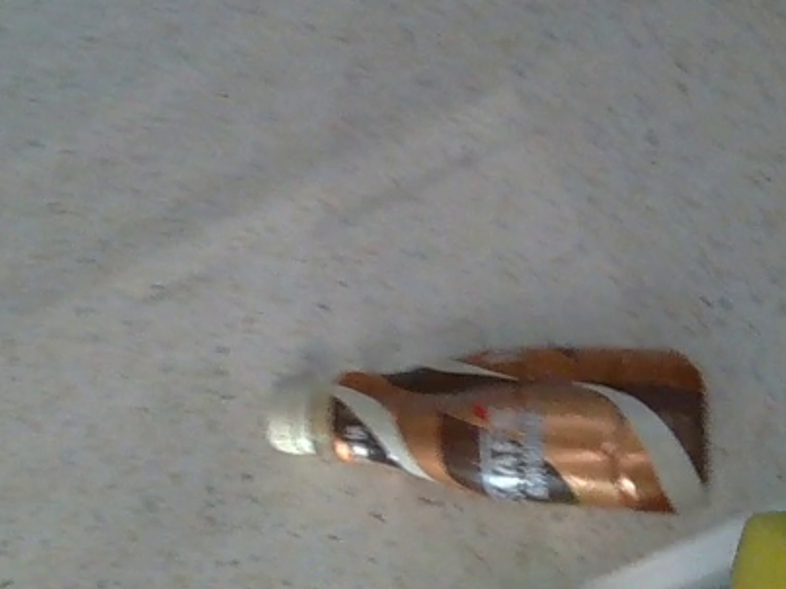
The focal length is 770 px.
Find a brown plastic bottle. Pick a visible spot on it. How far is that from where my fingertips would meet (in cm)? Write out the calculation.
Where the fingertips would meet: at (353, 554), depth ≈ 9.3 cm
Brown plastic bottle: at (593, 428), depth ≈ 26.0 cm
Forward = object depth - fingertip depth = 26.0 - 9.3 = 16.7 cm
Right of the fingertips ≈ 8.4 cm
Down from the fingertips ≈ 1.9 cm
Distance = √(forward² + right² + down²) = √(16.7² + 8.4² + 1.9²) = 18.8 cm
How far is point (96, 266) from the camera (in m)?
0.363
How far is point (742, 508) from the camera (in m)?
0.303
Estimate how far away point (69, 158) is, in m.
0.373
